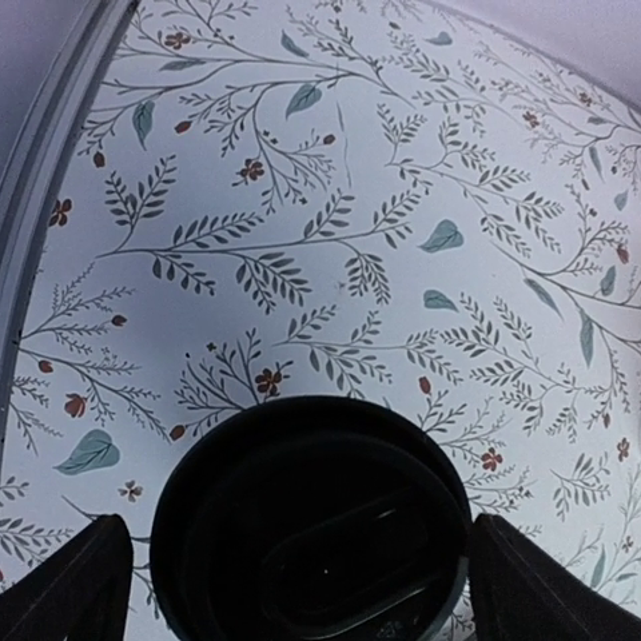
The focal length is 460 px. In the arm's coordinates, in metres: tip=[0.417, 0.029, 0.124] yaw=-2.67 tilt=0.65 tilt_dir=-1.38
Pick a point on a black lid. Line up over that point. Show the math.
Black lid: at (315, 517)
Spot straight below the gripper: (299, 544)
Offset right in the picture ~ 0.004 m
Offset up in the picture ~ 0.006 m
Picture right, in the arm's axes = (cos(yaw), sin(yaw)) = (cos(-2.67), sin(-2.67)) = (-0.891, -0.454)
Picture up, in the arm's axes = (-sin(yaw), cos(yaw)) = (0.454, -0.891)
Move = offset right * picture right + offset up * picture up = 0.004 * (-0.891, -0.454) + 0.006 * (0.454, -0.891) = (-0.001, -0.007) m
Goal = tip + move = (0.417, 0.029) + (-0.001, -0.007) = (0.416, 0.022) m
Distance to move = sqrt((-0.001)**2 + (-0.007)**2) = 0.007 m
Lined up before moving (within 0.02 m)? 0.007 < 0.02, so yes
